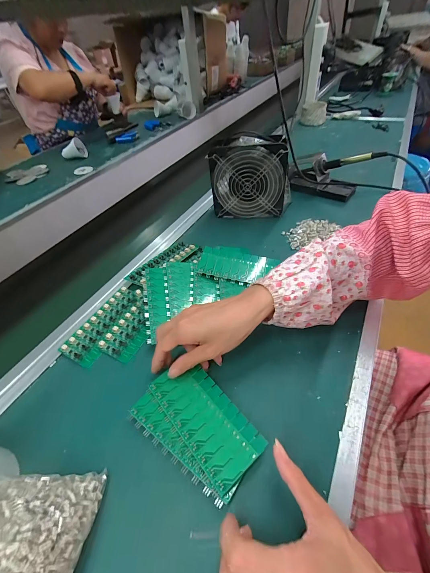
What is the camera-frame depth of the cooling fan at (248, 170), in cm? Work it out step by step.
Edges: (246, 133), (246, 218)
True span parallel to the image plane ≈ 17.7 cm
Span in pixels = 218 - 133 = 85 px
Focal length ≈ 260 px
Depth = focal length × true span / span in pixels = 260 × 17.7 / 85 = 54.1 cm
